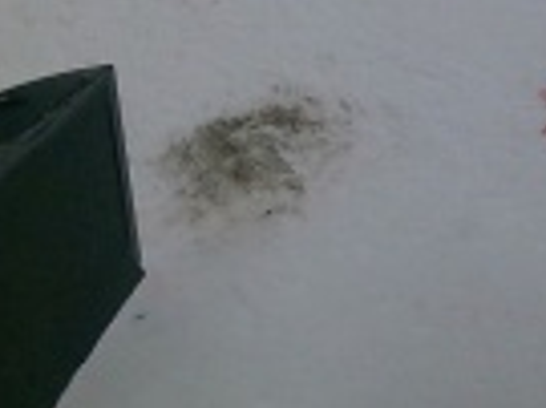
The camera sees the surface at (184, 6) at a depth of 181 millimeters.
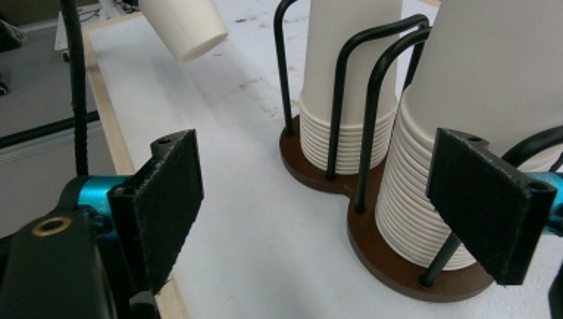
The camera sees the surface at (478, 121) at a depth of 124 millimeters.
